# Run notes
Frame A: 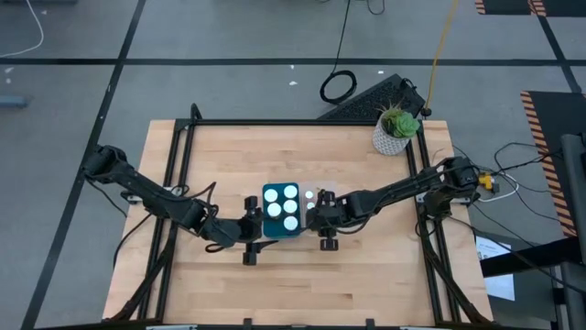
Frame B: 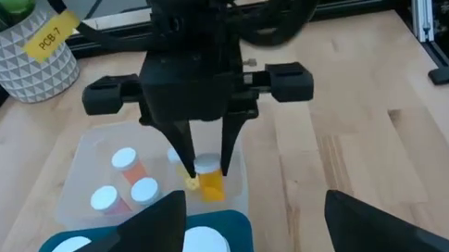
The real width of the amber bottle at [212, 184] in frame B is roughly 2 cm.
